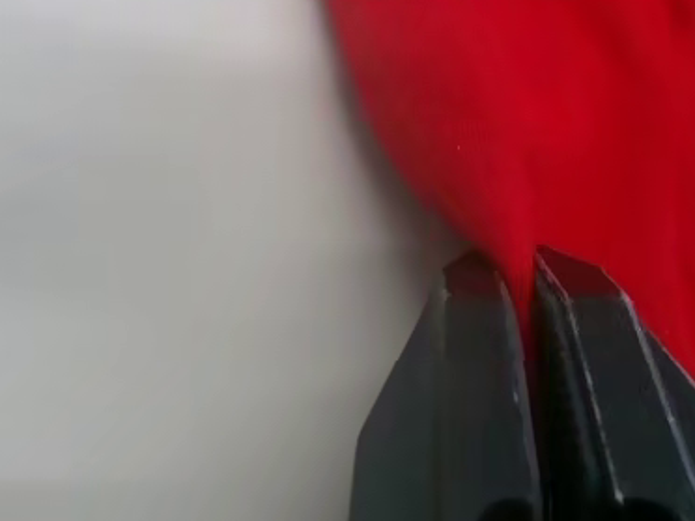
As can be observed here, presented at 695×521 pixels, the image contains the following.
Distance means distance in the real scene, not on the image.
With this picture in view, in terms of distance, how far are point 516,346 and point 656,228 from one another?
0.172 feet

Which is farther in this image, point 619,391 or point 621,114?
point 621,114

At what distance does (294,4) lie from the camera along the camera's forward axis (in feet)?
0.41

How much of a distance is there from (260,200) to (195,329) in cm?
2.1

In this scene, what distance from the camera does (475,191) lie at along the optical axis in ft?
0.30

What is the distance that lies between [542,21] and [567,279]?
67 millimetres

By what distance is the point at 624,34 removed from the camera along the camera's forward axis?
0.425 feet

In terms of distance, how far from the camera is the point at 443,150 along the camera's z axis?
0.312ft

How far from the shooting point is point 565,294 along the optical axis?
7.4cm

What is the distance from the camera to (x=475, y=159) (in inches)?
3.66

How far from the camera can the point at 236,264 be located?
100 mm

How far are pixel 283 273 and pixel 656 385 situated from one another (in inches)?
2.05

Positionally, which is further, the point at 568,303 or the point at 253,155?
the point at 253,155

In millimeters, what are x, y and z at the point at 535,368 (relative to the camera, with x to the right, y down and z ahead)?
(19, 11, 76)

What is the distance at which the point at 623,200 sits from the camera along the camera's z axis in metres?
0.11

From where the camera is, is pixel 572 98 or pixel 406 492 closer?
pixel 406 492

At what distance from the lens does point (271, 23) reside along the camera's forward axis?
12.1cm

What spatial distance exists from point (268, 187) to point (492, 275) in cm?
4.1

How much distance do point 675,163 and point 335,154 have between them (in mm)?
56

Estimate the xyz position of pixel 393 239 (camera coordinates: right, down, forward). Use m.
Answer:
(0.007, -0.003, 0.105)

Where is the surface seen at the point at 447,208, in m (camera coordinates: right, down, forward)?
(0.013, -0.007, 0.093)
